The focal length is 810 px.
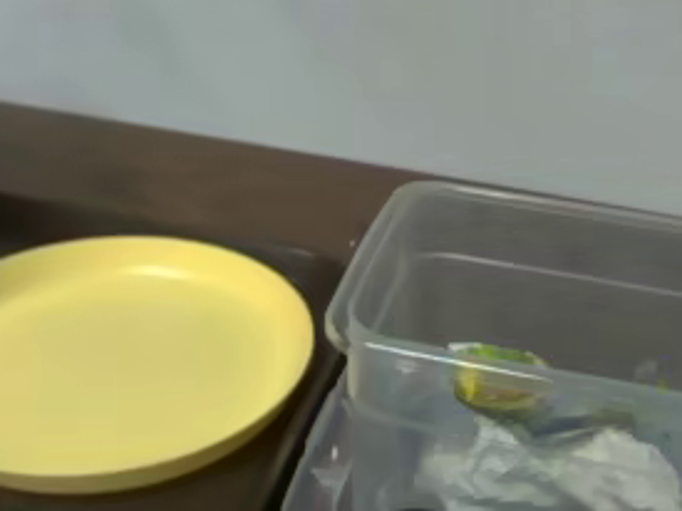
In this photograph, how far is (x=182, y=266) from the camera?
1.501 feet

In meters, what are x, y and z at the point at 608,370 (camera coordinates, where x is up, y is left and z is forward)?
(-0.054, -0.126, 0.366)

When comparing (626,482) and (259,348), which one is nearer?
(626,482)

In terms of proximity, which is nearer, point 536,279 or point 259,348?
point 536,279

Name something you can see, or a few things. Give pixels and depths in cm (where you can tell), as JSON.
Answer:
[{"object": "clear bin", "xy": [383, 286]}, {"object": "yellow plate", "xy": [100, 358], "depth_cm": 39.6}]

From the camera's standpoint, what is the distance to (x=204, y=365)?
39.1cm

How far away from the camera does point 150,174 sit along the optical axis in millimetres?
595

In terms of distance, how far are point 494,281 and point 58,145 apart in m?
0.403

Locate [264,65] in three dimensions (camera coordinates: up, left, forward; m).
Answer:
(0.143, 0.056, 0.621)

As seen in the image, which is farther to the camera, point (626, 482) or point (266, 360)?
point (266, 360)

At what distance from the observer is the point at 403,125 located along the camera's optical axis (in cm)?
60.8

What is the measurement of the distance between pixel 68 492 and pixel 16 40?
1.541 feet

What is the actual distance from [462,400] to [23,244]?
1.056 ft

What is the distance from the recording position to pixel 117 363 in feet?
1.287

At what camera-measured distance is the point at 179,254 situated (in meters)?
0.460

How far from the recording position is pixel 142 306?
1.427 ft

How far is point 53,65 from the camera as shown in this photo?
0.678 meters

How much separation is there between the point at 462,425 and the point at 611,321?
118 millimetres
